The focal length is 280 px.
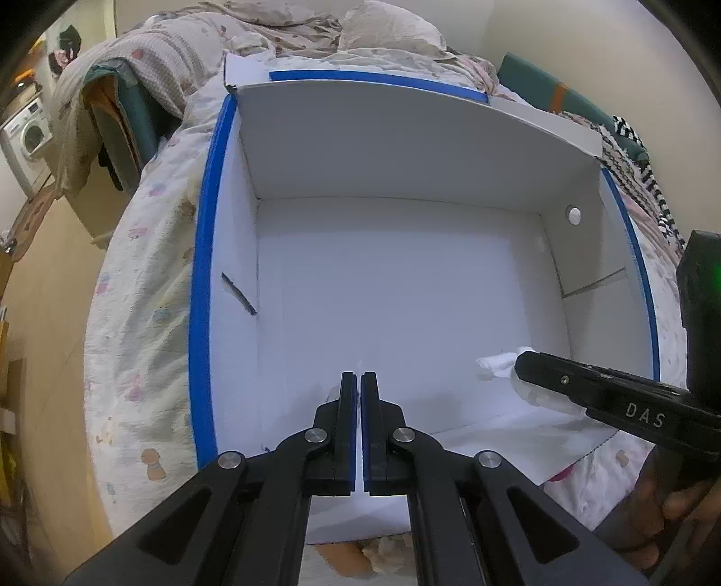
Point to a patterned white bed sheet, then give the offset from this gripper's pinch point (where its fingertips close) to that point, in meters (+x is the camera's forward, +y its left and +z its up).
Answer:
(149, 315), offset (0.072, 0.190, 0.027)

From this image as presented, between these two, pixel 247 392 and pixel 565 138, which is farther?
pixel 565 138

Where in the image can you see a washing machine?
(27,135)

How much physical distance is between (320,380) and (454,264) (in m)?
0.15

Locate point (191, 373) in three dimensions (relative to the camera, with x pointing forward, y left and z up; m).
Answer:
(0.084, 0.059, -0.024)

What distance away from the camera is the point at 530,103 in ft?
2.83

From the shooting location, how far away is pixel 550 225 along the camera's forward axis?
267 mm

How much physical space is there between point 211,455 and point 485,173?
0.28 metres

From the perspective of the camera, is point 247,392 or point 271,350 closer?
point 247,392

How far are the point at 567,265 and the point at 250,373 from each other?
1.087ft

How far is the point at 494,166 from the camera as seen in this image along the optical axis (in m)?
0.20

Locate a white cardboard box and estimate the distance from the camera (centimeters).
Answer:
[315, 157], 18.8 centimeters

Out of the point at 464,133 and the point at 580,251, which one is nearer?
the point at 464,133

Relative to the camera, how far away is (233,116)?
4.69 inches

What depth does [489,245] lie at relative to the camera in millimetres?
255

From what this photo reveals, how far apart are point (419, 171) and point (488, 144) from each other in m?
0.07

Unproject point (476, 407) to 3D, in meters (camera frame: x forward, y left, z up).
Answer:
(0.209, -0.100, -0.085)

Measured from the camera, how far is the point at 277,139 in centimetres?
16.3

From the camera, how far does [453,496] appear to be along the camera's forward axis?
5.1 cm

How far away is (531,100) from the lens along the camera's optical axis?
0.85 meters

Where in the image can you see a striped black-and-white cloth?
[639, 171]
